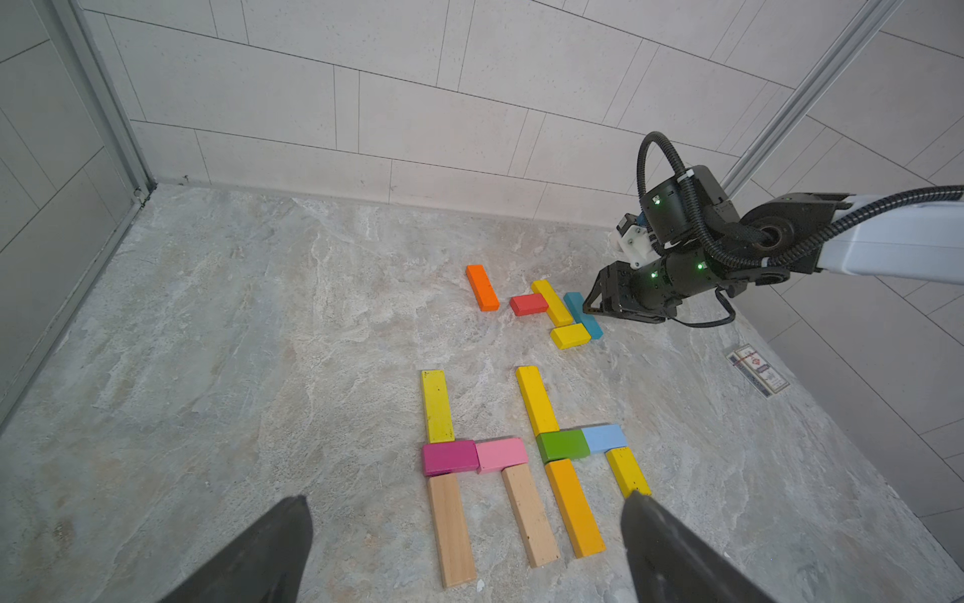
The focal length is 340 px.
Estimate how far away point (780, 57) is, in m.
0.604
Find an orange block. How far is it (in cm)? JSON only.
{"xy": [477, 275], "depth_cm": 55.5}
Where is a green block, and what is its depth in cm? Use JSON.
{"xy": [560, 444], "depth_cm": 40.5}
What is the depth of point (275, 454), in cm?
33.0
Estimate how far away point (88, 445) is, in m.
0.298
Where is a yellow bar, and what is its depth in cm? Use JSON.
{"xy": [433, 378], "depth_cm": 41.9}
